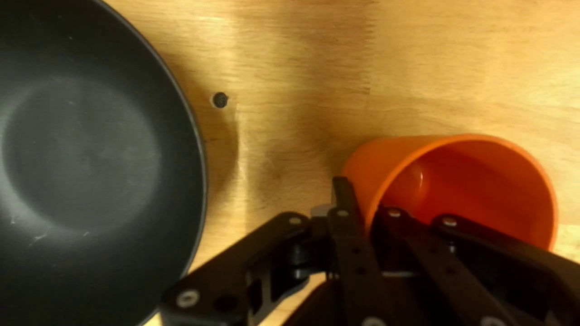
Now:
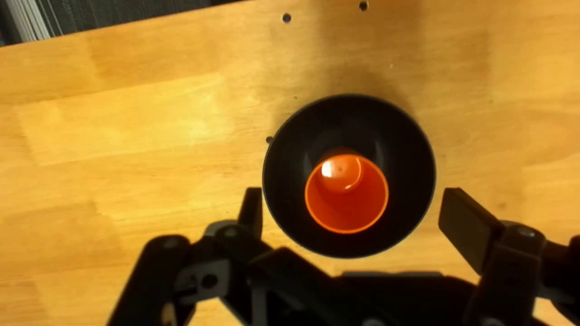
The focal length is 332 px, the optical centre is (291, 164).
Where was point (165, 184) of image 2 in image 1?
out of view
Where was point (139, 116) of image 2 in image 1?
out of view
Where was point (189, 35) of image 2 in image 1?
out of view
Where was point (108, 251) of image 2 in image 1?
out of view
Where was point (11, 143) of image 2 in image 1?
out of view
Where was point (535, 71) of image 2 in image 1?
[439, 51]
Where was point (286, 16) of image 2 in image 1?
out of view
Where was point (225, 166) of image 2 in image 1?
out of view
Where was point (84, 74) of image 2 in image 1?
out of view
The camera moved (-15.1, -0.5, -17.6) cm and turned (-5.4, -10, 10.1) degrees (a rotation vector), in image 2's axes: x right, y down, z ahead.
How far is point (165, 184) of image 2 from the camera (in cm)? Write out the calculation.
In image 1: out of view, so can't triangulate
Estimated depth ≈ 42.4 cm
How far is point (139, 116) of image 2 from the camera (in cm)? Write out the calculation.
In image 1: out of view, so can't triangulate
Estimated depth ≈ 40.0 cm
